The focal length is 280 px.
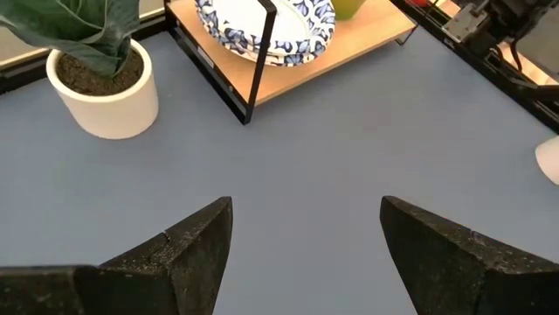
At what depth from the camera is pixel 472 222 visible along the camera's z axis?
0.41 metres

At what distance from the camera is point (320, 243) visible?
0.35 metres

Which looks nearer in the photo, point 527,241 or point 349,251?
point 349,251

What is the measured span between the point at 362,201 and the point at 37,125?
0.41 meters

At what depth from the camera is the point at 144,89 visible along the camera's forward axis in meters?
0.30

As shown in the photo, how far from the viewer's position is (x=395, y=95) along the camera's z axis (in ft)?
1.66

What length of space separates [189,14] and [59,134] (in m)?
0.23

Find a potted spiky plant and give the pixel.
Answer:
[96,71]

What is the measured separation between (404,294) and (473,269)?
1.110 feet

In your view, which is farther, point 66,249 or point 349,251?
point 349,251

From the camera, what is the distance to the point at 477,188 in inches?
17.63

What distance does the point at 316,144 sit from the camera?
0.41 metres

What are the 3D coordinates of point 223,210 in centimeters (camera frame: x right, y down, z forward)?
(-1.9, 1.6, 9.1)

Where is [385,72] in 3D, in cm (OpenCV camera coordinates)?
(19.5, -16.6, 53.2)

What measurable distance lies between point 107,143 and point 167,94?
0.326 feet

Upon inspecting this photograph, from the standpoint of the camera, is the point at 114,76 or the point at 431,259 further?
the point at 114,76

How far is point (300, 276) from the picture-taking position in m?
0.33

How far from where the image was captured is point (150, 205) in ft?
1.03
